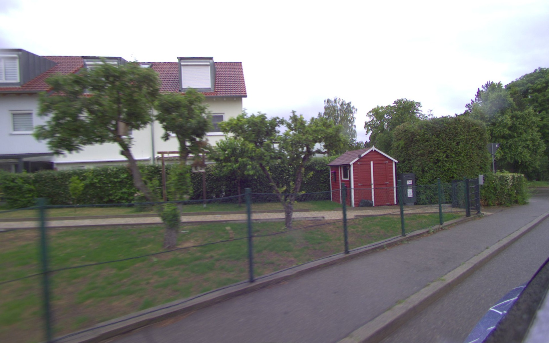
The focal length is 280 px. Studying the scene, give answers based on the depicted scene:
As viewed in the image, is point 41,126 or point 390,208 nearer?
point 41,126

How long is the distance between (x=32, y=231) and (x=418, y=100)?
2721 inches

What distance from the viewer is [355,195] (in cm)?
1099

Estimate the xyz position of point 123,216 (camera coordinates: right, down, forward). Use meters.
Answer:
(-4.98, 1.56, 9.55)

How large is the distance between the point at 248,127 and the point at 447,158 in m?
8.05

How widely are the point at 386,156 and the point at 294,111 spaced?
542cm

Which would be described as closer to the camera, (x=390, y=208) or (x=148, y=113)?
(x=148, y=113)

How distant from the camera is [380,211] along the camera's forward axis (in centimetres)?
1001

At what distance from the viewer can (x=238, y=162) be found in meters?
11.1

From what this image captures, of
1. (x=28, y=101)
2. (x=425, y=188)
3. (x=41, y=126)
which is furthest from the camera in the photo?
(x=28, y=101)

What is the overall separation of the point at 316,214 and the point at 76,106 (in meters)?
7.05

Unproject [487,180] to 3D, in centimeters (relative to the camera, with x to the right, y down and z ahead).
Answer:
(859, 46, 1126)

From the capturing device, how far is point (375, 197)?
11.1 metres

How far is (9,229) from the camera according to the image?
7529 millimetres

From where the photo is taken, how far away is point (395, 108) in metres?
63.6

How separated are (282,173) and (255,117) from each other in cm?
636

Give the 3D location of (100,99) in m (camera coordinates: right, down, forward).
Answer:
(-3.49, -1.35, 5.82)

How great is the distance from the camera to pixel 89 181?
12224 mm

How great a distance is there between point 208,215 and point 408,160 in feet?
27.5

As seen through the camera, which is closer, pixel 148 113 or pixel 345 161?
pixel 148 113

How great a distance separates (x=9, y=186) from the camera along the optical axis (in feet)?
39.9

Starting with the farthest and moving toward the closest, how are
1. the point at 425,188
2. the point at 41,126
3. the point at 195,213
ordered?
the point at 425,188 > the point at 195,213 > the point at 41,126

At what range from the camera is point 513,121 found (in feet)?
95.0
